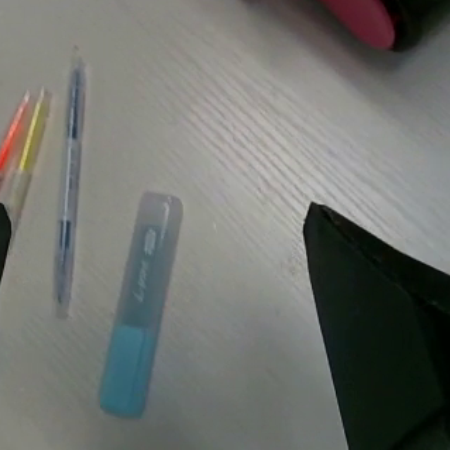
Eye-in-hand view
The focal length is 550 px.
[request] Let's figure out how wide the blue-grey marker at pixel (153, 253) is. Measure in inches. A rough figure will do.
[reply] 1 in
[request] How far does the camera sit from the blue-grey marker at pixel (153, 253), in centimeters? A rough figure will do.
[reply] 31 cm
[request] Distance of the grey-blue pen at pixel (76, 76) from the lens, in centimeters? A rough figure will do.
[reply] 34 cm
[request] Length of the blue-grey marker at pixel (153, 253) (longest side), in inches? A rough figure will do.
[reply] 5 in
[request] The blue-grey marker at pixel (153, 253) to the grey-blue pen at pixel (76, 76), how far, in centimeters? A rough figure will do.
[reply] 12 cm
